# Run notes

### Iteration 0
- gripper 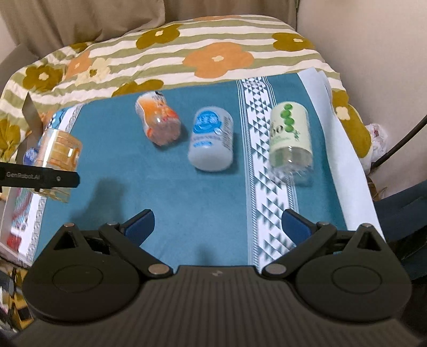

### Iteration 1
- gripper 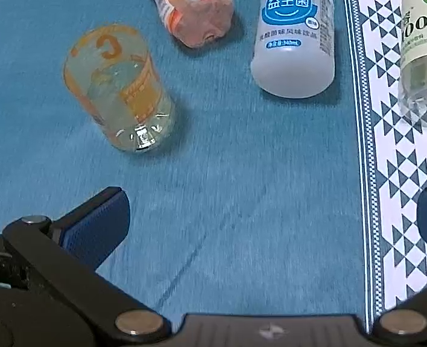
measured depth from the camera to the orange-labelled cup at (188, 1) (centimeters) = 32.5
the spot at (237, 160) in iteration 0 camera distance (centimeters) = 30.1
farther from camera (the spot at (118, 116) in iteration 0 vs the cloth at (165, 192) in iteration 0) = spot at (118, 116) in iteration 0
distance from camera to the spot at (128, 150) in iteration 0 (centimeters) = 32.9
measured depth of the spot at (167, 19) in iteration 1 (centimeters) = 33.6
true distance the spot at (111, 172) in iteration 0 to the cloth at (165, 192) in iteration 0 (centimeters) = 11.4
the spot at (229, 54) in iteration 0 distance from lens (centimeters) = 76.0
